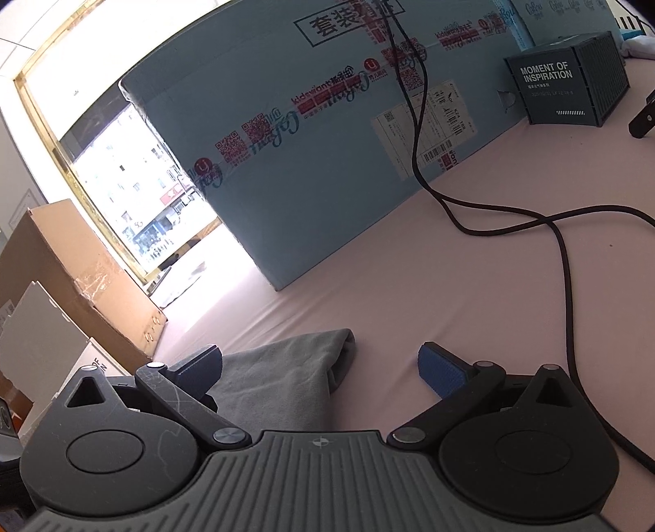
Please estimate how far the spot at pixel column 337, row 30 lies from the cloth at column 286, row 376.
319 mm.

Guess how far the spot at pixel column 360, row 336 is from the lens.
194 mm.

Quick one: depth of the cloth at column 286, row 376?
184 mm.

